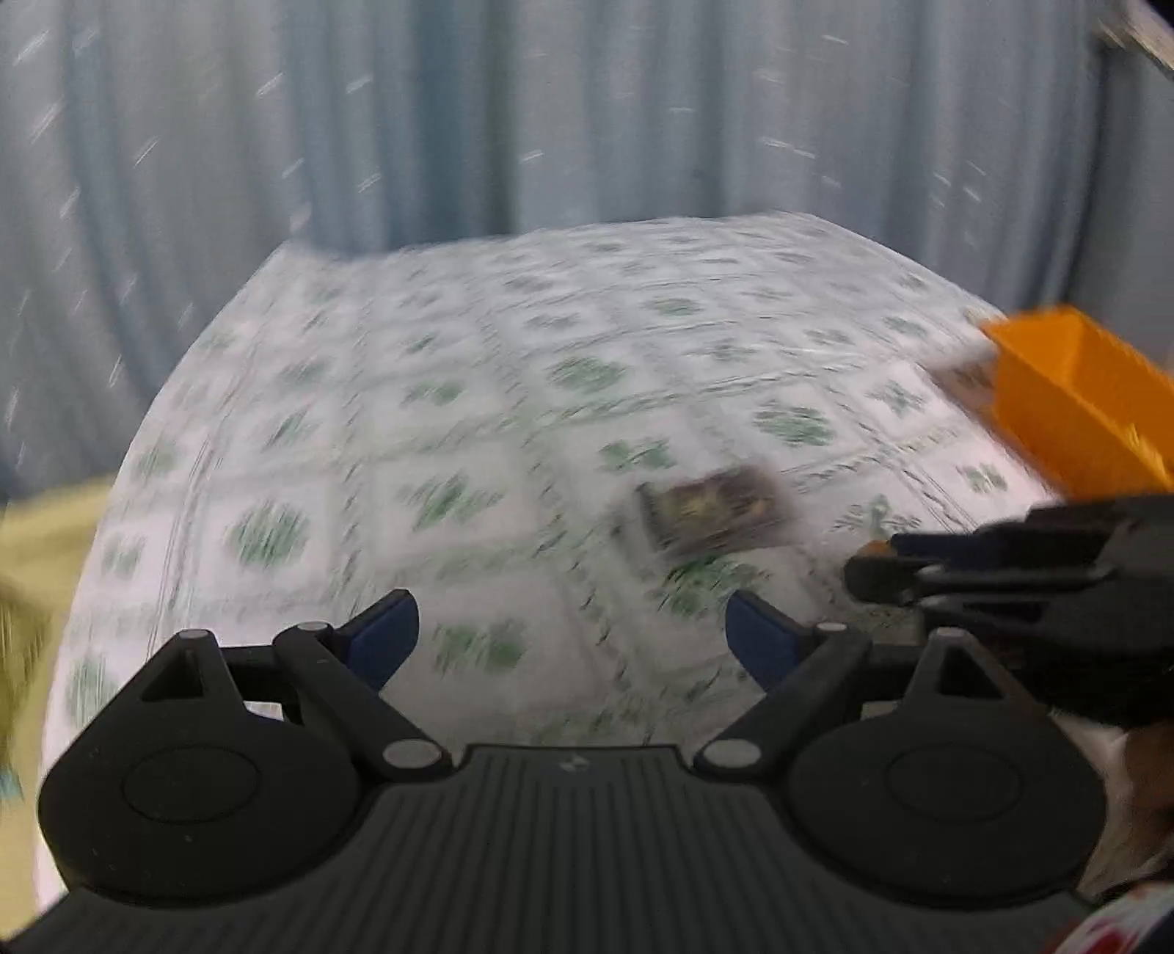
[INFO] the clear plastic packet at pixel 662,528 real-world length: 7.9 cm
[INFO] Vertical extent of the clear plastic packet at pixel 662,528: 1.9 cm
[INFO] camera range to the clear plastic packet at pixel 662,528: 23.0 cm
